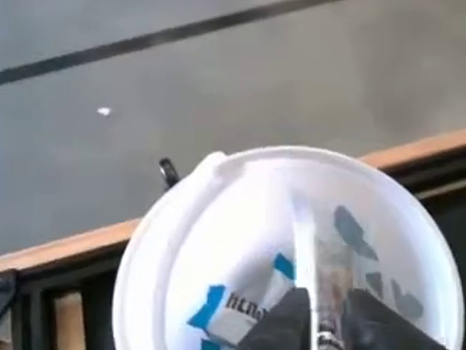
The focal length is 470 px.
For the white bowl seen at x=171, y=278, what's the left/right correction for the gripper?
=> The sideways correction needed to align the end effector with the white bowl seen at x=171, y=278 is 7.1 centimeters to the left.
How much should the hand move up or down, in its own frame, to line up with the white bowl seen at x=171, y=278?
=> The TCP, moving up or down in the gripper frame to center on the white bowl seen at x=171, y=278, needs to go 5.0 centimeters down.
